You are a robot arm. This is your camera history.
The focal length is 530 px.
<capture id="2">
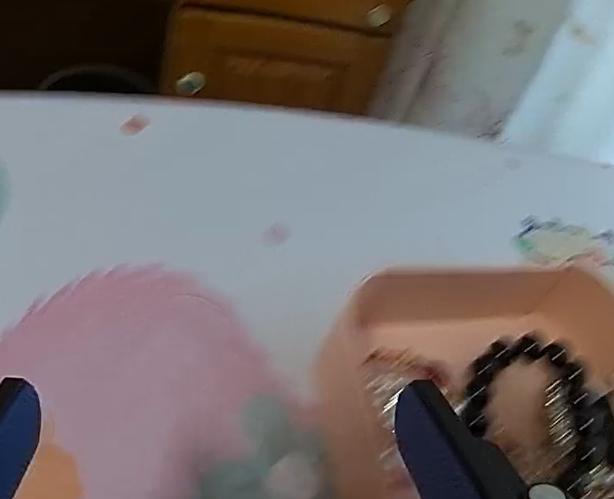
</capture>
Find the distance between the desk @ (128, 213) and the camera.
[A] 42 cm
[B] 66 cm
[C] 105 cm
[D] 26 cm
D
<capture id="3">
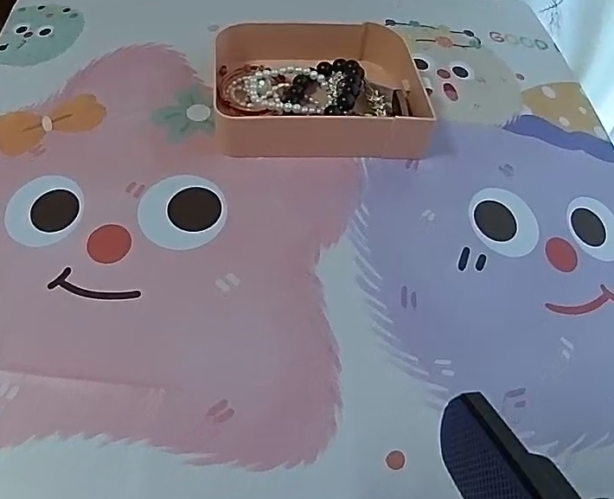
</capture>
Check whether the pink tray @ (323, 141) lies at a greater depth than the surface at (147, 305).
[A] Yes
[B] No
A
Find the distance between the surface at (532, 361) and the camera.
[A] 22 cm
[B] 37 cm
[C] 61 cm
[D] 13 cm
B
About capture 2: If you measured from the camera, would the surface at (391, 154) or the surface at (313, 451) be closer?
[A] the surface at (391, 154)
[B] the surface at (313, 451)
B
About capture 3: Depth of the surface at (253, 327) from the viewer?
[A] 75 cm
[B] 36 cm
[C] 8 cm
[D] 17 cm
B
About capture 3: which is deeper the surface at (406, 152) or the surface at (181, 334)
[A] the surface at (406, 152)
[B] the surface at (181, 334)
A
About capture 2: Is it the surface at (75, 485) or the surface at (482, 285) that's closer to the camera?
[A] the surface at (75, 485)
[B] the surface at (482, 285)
A
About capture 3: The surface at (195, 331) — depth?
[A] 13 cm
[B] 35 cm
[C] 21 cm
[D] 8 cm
B
